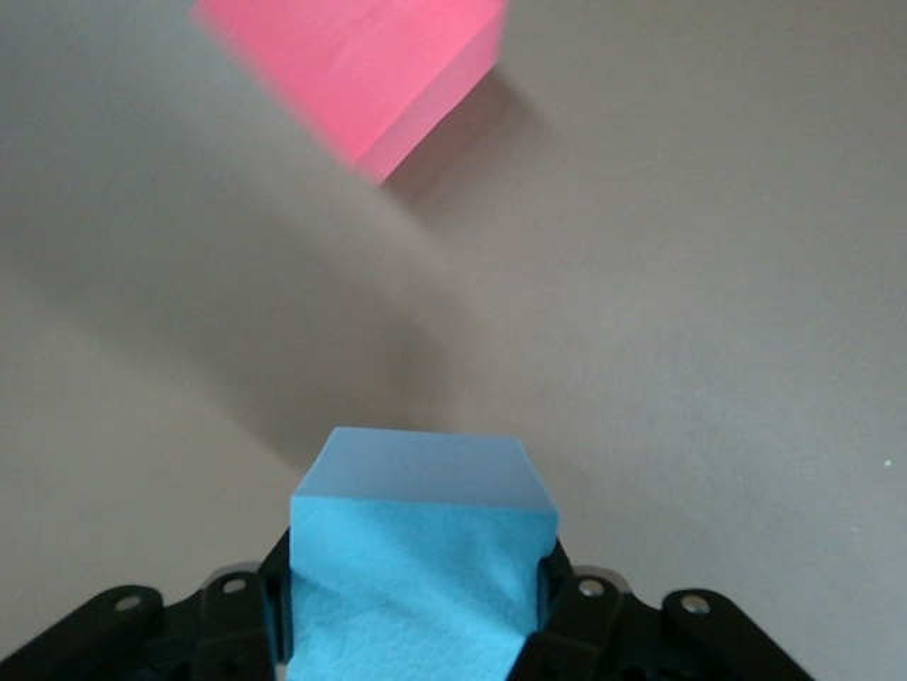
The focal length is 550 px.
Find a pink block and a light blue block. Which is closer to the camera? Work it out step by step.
Pink block: pixel (370, 71), depth: about 15.2 cm
Light blue block: pixel (423, 532), depth: about 12.6 cm
Compare the depths: 12.6 < 15.2
Closer to the camera: light blue block
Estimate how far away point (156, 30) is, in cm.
20.4
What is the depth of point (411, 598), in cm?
12.7
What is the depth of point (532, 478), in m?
0.150
